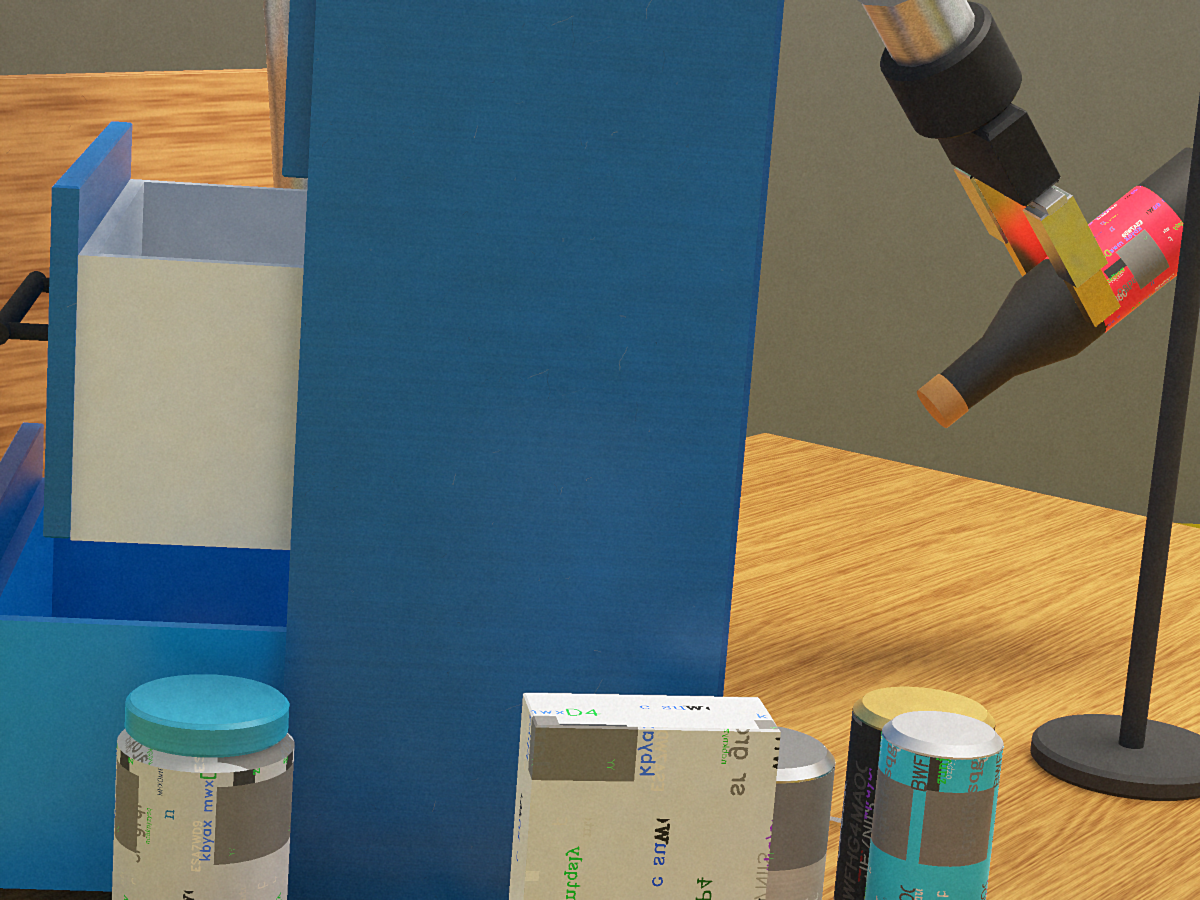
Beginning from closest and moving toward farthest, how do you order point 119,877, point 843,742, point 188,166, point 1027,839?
point 119,877, point 1027,839, point 843,742, point 188,166

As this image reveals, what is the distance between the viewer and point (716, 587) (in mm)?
1168

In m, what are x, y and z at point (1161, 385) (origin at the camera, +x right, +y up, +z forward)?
(1.053, 0.121, 4.747)

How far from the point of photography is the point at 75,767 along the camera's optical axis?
1171mm

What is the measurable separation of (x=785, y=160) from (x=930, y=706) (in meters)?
3.451

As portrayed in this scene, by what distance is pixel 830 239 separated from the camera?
4.605m

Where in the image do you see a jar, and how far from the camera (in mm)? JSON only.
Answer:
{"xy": [203, 791], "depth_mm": 1074}

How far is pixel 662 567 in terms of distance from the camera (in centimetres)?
116.3

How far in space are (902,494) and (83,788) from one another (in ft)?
3.510

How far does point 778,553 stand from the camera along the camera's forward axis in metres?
1.900

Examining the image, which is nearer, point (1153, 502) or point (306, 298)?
point (306, 298)

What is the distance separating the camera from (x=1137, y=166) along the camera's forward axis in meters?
4.644

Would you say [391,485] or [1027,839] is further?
[1027,839]

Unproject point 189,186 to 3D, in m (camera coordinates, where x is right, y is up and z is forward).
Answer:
(-0.223, 0.143, 1.374)

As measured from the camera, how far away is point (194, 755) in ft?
3.524

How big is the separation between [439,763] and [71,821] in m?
0.173

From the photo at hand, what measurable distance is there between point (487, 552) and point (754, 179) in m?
0.207

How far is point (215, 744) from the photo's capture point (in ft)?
3.521
